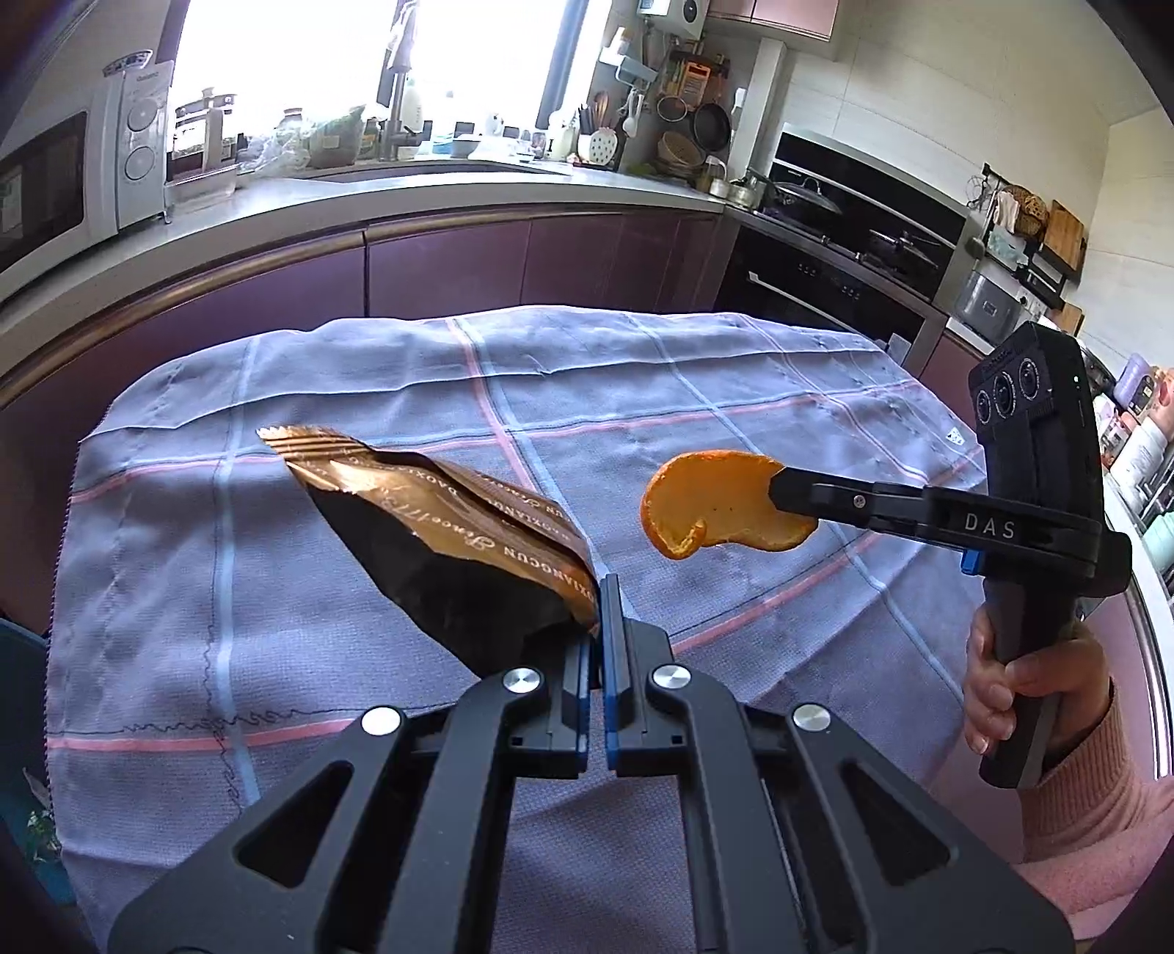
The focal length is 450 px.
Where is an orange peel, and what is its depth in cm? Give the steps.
Position in the image: (706, 498)
Endpoints: (723, 450), (731, 541)
Apparent size = √((731 - 723)² + (541 - 450)²) = 91 px
Real size ≈ 3.7 cm
Depth = focal length · real size / apparent size = 450 · 3.7 / 91 = 18.3 cm
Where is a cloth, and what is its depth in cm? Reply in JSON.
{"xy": [221, 634], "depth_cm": 12.7}
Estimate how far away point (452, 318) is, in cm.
34.5
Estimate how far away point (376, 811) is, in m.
0.04
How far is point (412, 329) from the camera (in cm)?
30.3
